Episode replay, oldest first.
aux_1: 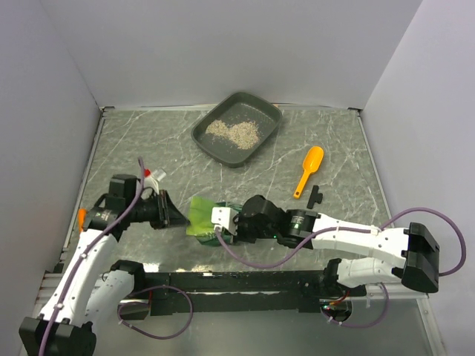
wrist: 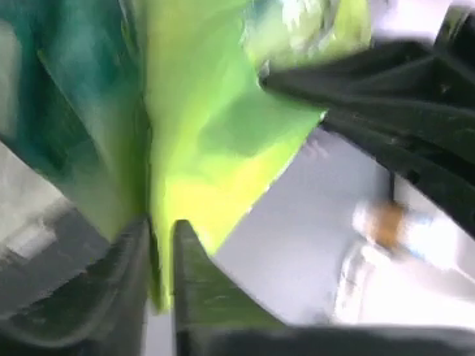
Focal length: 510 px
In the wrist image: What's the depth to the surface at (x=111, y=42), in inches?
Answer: 6.7 in.
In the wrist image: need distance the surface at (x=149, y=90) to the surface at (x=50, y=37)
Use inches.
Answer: Estimated: 1.5 in.
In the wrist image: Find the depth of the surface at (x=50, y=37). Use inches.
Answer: Approximately 6.5 in.
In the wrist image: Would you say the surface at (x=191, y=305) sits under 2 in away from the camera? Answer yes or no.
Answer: no
